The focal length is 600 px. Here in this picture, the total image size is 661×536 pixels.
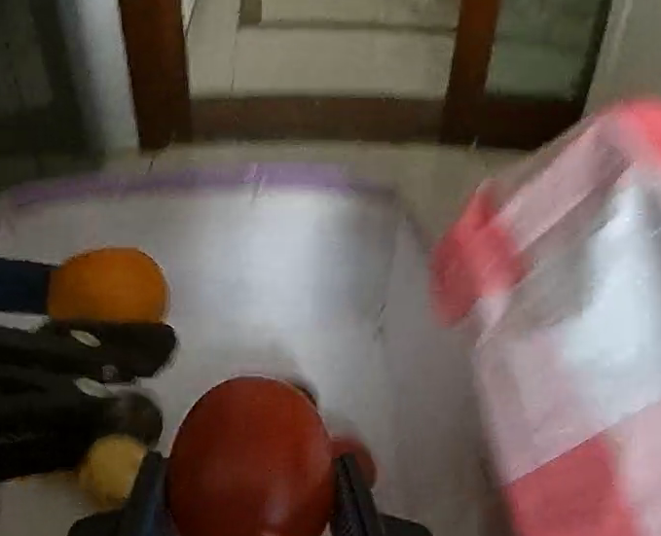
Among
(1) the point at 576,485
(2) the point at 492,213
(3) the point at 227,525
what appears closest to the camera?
(3) the point at 227,525

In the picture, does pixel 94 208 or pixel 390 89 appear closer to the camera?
pixel 94 208

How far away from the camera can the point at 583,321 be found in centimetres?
15.8

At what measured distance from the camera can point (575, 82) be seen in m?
1.433

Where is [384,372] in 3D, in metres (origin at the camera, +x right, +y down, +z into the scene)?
(0.035, 0.066, 0.378)

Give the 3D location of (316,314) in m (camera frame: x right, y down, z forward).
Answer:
(-0.009, 0.032, 0.407)

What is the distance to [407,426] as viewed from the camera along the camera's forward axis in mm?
338

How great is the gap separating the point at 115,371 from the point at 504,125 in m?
1.478

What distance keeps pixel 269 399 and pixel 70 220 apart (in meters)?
0.270

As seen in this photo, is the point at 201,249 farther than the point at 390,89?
No

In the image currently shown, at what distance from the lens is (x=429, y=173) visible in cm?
136.1

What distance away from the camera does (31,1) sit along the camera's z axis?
1.076 metres

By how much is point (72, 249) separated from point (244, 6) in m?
2.063

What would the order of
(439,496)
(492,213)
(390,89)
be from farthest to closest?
1. (390,89)
2. (439,496)
3. (492,213)

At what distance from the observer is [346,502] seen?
0.330 feet

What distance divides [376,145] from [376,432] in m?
1.166

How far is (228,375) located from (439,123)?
1.262m

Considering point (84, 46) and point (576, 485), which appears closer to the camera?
point (576, 485)

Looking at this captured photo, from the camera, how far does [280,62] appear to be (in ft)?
5.772

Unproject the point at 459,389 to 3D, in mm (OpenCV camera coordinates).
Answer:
(58, 53, 261)

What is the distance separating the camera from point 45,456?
0.344 feet

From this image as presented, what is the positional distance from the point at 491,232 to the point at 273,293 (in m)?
0.218

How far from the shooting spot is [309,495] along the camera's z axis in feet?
0.343
